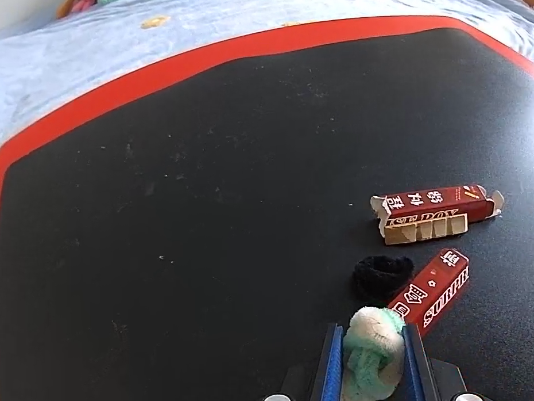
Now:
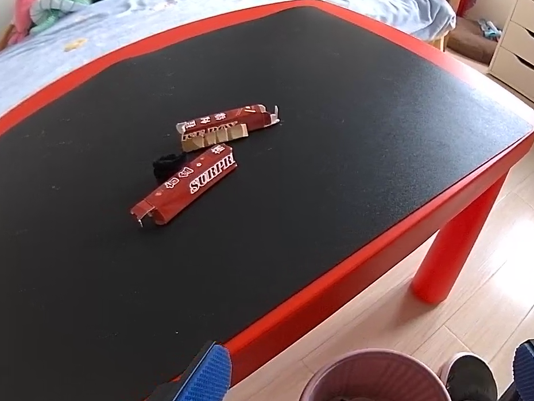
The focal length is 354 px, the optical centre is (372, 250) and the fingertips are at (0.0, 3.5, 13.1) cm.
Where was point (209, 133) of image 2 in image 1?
[423, 222]
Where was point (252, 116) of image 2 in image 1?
[474, 203]
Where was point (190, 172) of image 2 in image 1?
[423, 297]
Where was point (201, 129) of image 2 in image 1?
[412, 214]
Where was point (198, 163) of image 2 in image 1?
[429, 280]
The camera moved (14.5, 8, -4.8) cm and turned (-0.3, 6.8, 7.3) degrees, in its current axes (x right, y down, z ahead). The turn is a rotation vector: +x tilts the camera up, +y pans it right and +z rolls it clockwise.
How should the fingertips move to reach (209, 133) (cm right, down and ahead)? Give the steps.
Same point in image 1: (423, 222)
Lens distortion: too large to triangulate
Depth by eye: about 27.1 cm
Right of the camera: about -14.1 cm
Down from the camera: about -10.1 cm
From the fingertips = (right, down, depth) - fingertips = (-14.1, -10.1, 27.1) - (0.0, 3.5, 13.1) = (-14.1, -13.6, 14.0) cm
Between the fingers? no
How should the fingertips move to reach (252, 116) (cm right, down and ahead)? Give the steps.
Same point in image 1: (474, 203)
Lens distortion: too large to triangulate
Depth by eye: about 28.8 cm
Right of the camera: about -10.8 cm
Down from the camera: about -12.0 cm
From the fingertips = (right, down, depth) - fingertips = (-10.8, -12.0, 28.8) - (0.0, 3.5, 13.1) = (-10.8, -15.5, 15.7) cm
Between the fingers? no
